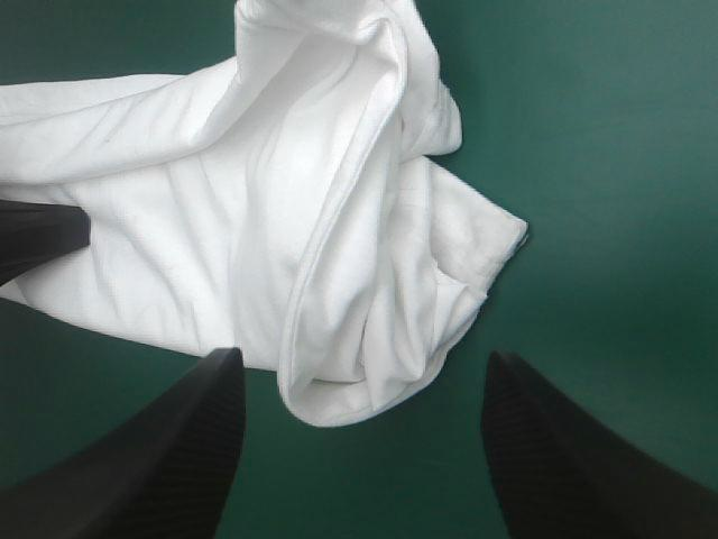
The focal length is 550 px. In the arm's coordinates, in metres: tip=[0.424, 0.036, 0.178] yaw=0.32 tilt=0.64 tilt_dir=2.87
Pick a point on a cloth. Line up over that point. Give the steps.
Cloth: at (275, 218)
Going straight down, the gripper lands at: (500, 328)
Error right in the image: about -0.080 m
Error up in the image: about 0.039 m
Image right, in the arm's axes = (cos(yaw), sin(yaw)) = (cos(0.32), sin(0.32)) = (0.949, 0.315)
Image up, in the arm's axes = (-sin(yaw), cos(yaw)) = (-0.315, 0.949)
Move = error right * image right + error up * image up = -0.080 * (0.949, 0.315) + 0.039 * (-0.315, 0.949) = (-0.088, 0.012) m
Target = tip + move = (0.424, 0.036) + (-0.088, 0.012) = (0.336, 0.048) m
Distance to move = sqrt((-0.088)^2 + 0.012^2) = 0.089 m
Lined up already (within 0.02 m)? 0.089 >= 0.02, so no
